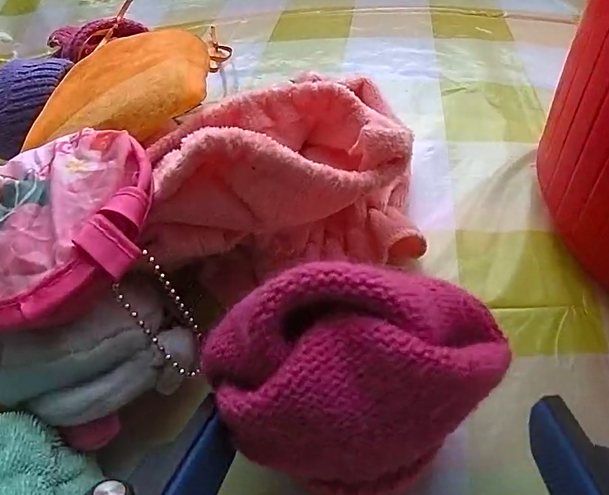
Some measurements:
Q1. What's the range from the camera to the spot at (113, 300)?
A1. 12.2 centimetres.

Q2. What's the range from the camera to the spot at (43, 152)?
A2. 13.4 centimetres.

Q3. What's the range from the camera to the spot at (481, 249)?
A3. 17.2 centimetres.

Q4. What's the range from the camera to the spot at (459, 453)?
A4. 12.9 centimetres.

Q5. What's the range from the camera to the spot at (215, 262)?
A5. 16.5 centimetres.

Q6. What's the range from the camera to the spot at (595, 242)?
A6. 14.3 centimetres.

